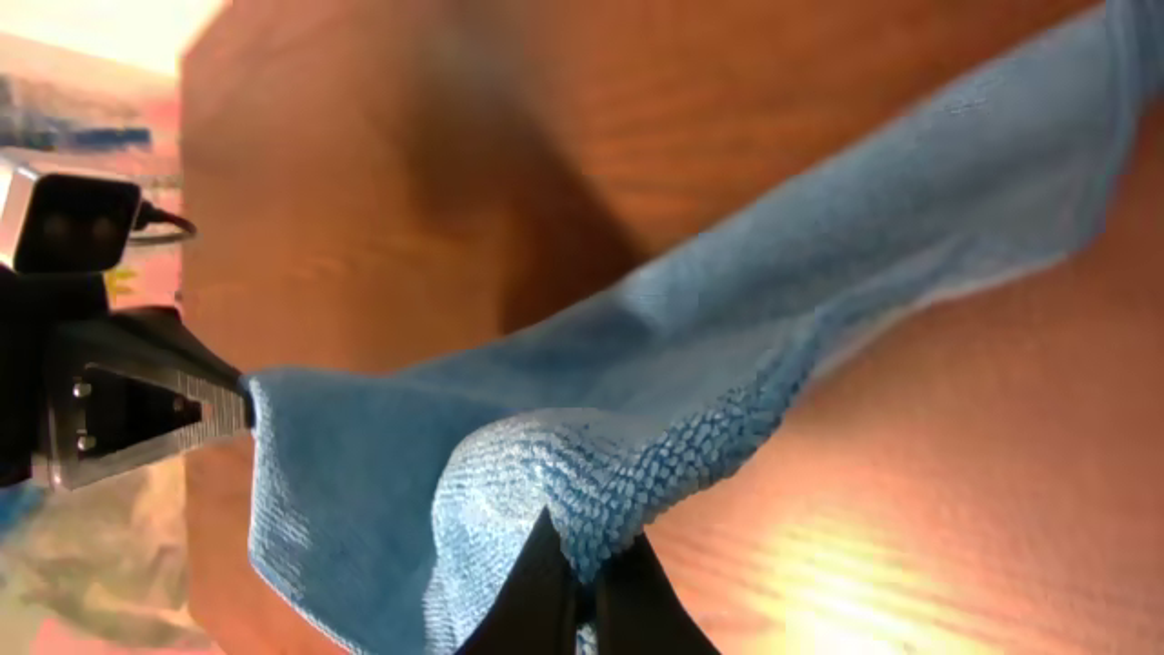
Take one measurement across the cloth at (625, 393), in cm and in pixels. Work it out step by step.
Physical span ≈ 30.1 cm
Edge pixels: (252, 557), (1112, 182)
Span in the image = √((1112 − 252)² + (557 − 182)²) = 938 px
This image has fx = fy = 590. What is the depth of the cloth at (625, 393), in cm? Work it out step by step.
Distance = focal length × physical span / span in the image = 590 × 30.1 / 938 = 18.9 cm
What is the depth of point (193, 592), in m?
0.819
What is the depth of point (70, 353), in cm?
21.5
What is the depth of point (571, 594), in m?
0.065
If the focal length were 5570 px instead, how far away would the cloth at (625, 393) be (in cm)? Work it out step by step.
Distance = focal length × physical span / span in the image = 5570 × 30.1 / 938 = 178.7 cm
